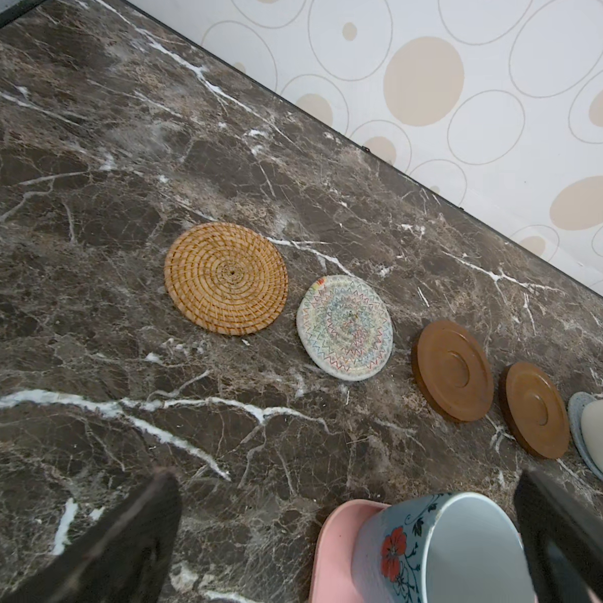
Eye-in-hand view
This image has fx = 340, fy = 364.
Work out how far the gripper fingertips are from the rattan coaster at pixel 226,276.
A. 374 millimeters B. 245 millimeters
B
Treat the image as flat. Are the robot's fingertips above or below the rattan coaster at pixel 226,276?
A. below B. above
A
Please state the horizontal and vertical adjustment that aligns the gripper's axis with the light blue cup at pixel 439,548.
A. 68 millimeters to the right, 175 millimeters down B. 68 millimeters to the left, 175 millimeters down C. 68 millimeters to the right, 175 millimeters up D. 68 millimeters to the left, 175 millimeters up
A
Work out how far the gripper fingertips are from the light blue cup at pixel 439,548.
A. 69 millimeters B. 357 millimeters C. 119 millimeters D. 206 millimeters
D
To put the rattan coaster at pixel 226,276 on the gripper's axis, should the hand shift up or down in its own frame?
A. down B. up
A
